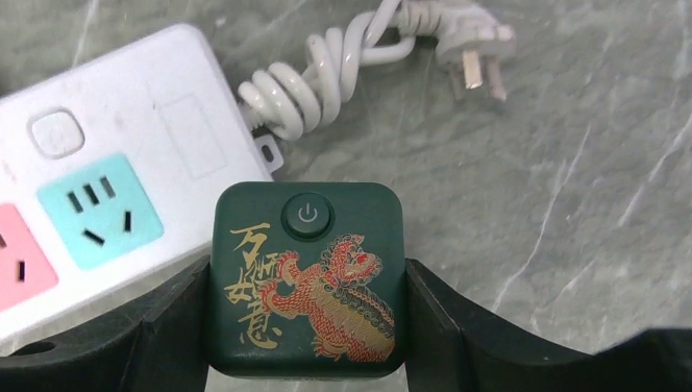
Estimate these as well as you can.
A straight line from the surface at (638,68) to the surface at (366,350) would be 8.5 inches long.
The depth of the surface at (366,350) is 4.7 inches.
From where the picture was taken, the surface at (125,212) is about 6.4 inches away.
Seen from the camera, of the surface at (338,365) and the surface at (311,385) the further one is the surface at (311,385).
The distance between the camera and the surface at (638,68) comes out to 9.3 inches.
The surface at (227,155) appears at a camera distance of 6.6 inches.
